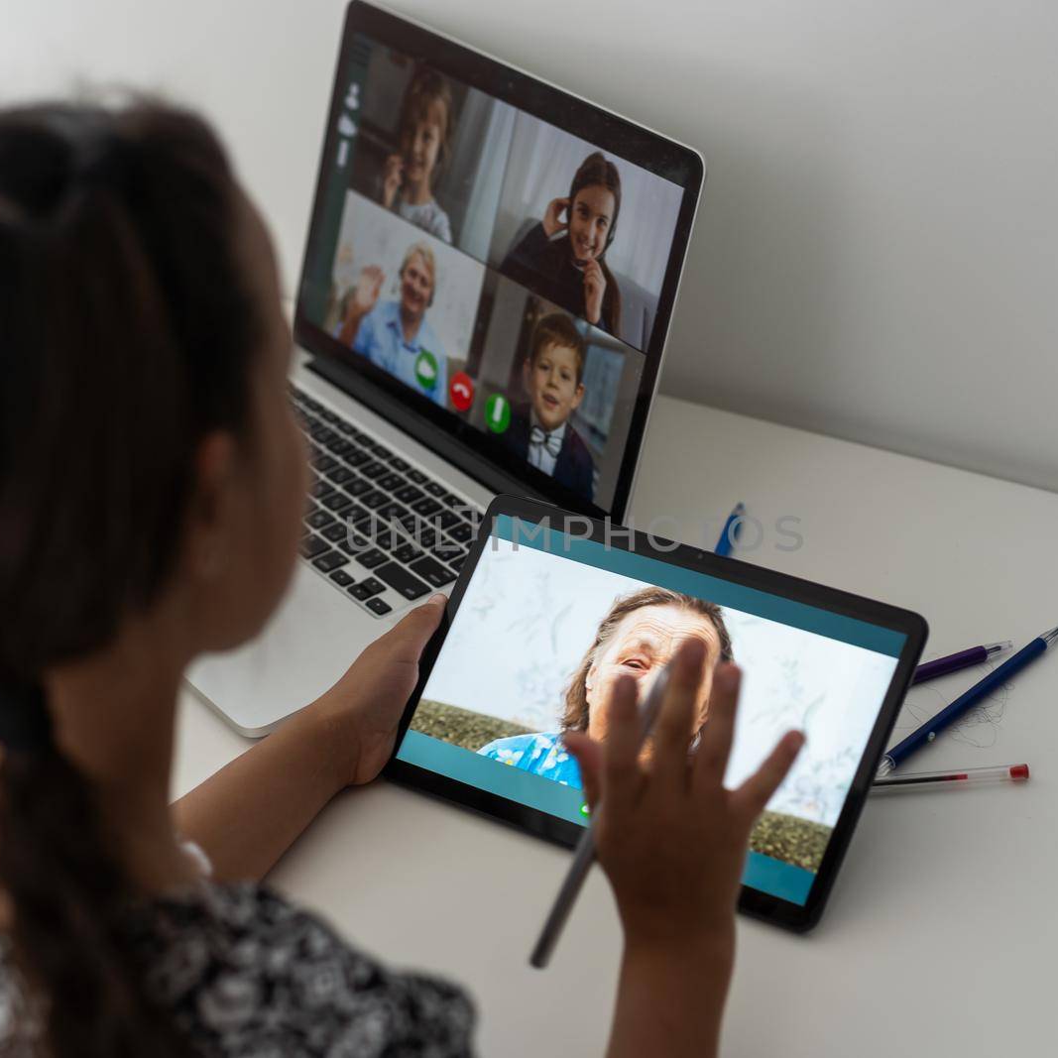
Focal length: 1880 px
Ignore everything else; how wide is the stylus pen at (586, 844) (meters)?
0.008 m
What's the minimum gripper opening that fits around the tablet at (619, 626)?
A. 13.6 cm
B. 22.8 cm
B
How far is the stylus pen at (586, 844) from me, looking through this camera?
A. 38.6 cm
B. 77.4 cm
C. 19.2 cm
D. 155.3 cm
B
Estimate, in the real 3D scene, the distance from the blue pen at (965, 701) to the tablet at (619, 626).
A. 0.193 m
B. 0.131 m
A
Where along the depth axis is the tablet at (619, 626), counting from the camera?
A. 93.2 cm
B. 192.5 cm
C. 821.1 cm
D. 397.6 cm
A
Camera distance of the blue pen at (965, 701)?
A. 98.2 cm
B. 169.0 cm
A
